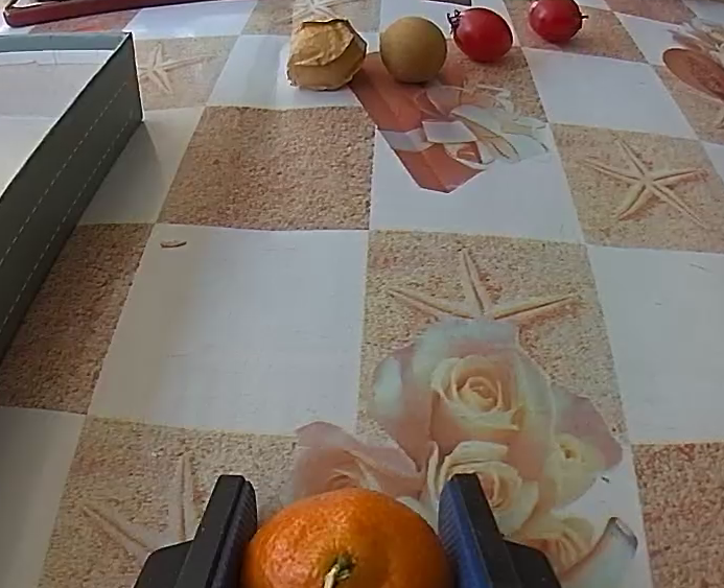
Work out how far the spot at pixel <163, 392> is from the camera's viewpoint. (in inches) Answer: 5.6 in
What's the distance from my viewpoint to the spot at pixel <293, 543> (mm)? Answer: 93 mm
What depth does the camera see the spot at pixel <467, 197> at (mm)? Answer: 190 mm
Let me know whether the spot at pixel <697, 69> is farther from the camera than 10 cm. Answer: yes
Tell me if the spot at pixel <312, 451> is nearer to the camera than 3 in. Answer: no
